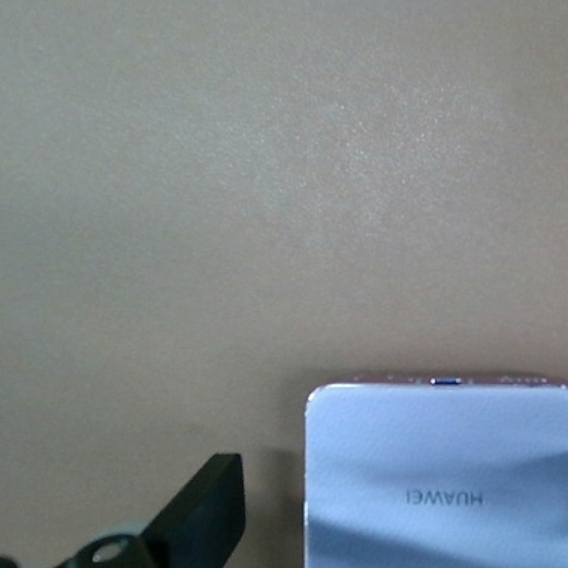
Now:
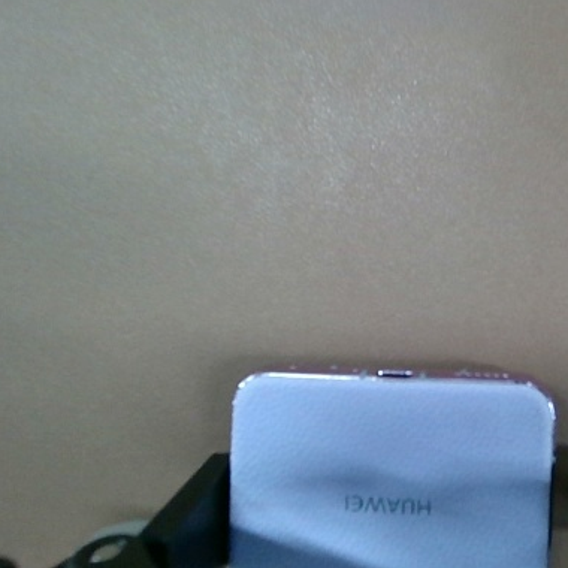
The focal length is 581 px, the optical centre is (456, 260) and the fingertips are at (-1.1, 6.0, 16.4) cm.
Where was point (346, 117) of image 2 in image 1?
[377, 157]
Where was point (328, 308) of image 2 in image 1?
[376, 327]
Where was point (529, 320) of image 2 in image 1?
[557, 324]
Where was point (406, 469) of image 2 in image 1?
[459, 465]
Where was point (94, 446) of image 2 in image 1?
[188, 462]
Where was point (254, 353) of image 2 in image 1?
[316, 371]
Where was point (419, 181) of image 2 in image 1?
[447, 208]
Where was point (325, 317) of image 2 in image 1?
[374, 335]
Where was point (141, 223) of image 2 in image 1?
[210, 267]
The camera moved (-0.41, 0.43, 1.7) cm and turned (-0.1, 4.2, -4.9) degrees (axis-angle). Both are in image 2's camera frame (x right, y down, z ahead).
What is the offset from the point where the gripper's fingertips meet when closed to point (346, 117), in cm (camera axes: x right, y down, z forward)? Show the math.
Same point in image 1: (377, 157)
Lens distortion: small
Without the rotation = (377, 157) rotated by (0.1, -4.2, 4.9) degrees = (342, 146)
Disparity in y = 146 - 117 = 29 px
Pixels from centre = 146 - 260 = -114 px
Depth = (focal length * move down - pixels from centre * move ahead) / disparity = (581 * 0.43 - (-114) * 1.7) / 29 = (249.83 - (-193.8)) / 29 = 443.63 / 29 = 15.3 cm
Right of the camera = (x - centre x) * depth / focal length = (346 - 456) * 15.3 / 581 = -2.9 cm
Down from the camera = (y - centre y) * depth / focal length = (117 - 260) * 15.3 / 581 = -3.8 cm
Offset = (right, down, depth) - fingertips = (-2.9, -3.8, 15.3) - (-1.1, 6.0, 16.4) = (-1.8, -9.8, -1.1) cm
Between the fingers? no
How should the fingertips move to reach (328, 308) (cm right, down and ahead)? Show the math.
Same point in image 1: (376, 327)
Lens distortion: small
Without the rotation = (376, 327) rotated by (0.1, -4.2, 4.9) degrees = (327, 318)
Disparity in y = 318 - 308 = 10 px
Pixels from centre = 318 - 260 = 58 px
Depth = (focal length * move down - pixels from centre * move ahead) / disparity = (581 * 0.43 - 58 * 1.7) / 10 = (249.83 - 98.6) / 10 = 151.23 / 10 = 15.1 cm
Right of the camera = (x - centre x) * depth / focal length = (328 - 456) * 15.1 / 581 = -3.3 cm
Down from the camera = (y - centre y) * depth / focal length = (308 - 260) * 15.1 / 581 = 1.2 cm
Offset = (right, down, depth) - fingertips = (-3.3, 1.2, 15.1) - (-1.1, 6.0, 16.4) = (-2.2, -4.8, -1.3) cm
Between the fingers? no
